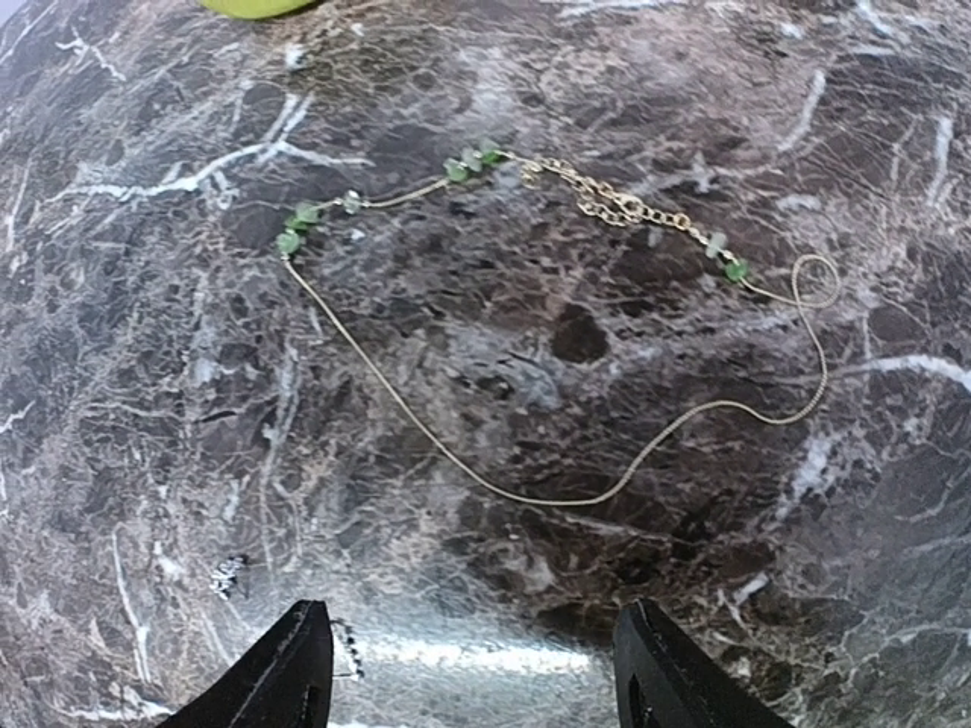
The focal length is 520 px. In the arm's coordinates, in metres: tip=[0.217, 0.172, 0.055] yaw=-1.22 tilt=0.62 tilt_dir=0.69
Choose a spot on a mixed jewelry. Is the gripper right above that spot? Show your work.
Mixed jewelry: at (618, 208)
Where the gripper would land: (513, 570)
Gap right in the picture ≈ 0.033 m
Gap up in the picture ≈ 0.104 m
Picture right, in the arm's axes = (cos(yaw), sin(yaw)) = (cos(-1.22), sin(-1.22)) = (0.344, -0.939)
Picture up, in the arm's axes = (-sin(yaw), cos(yaw)) = (0.939, 0.344)
Move = gap right · picture right + gap up · picture up = 0.033 · (0.344, -0.939) + 0.104 · (0.939, 0.344) = (0.109, 0.005) m
Goal = tip + move = (0.217, 0.172) + (0.109, 0.005) = (0.326, 0.177) m
Distance to move = √(0.109² + 0.005²) = 0.109 m
Lined up (within 0.02 m)? 0.109 ≥ 0.02, so no
